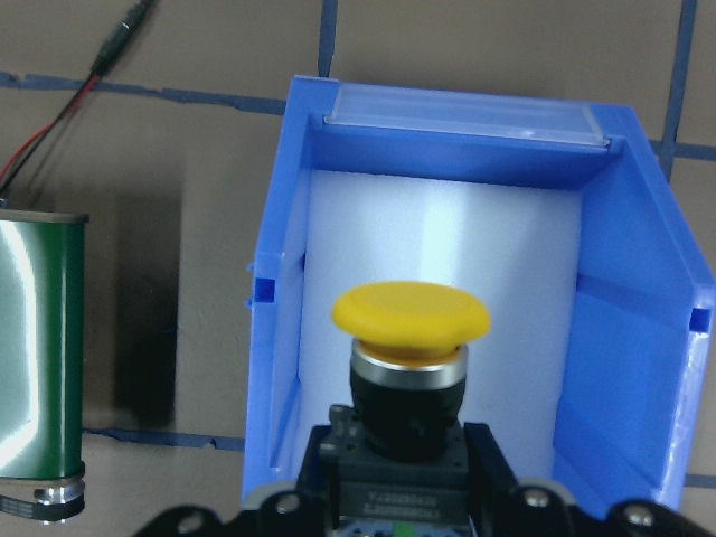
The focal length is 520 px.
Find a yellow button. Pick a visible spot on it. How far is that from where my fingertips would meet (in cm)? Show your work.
Where the fingertips would meet: pixel (398, 455), depth ≈ 16.0 cm
Yellow button: pixel (423, 319), depth ≈ 13.5 cm
Ahead = object depth − fingertip depth = 13.5 − 16.0 = -2.5 cm
Right of the fingertips ≈ 0.5 cm
Down from the fingertips ≈ -4.4 cm
Total distance = √(ahead² + right² + down²) = √((-2.5)² + 0.5² + (-4.4)²) = 5.1 cm
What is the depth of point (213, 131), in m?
0.346
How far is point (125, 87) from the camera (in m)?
0.341
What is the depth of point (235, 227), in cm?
35.4
